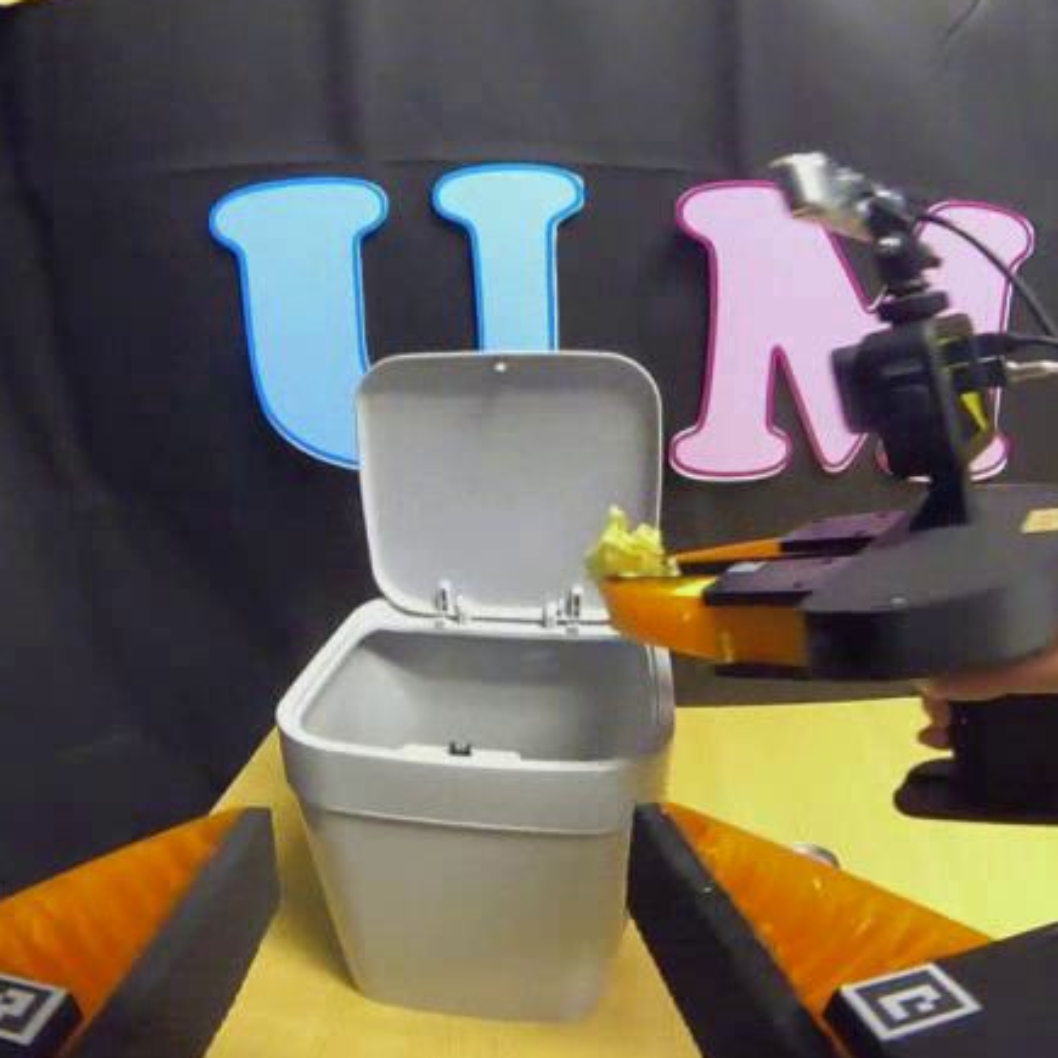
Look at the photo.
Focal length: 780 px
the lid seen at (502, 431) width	8in
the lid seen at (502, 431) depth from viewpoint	19in
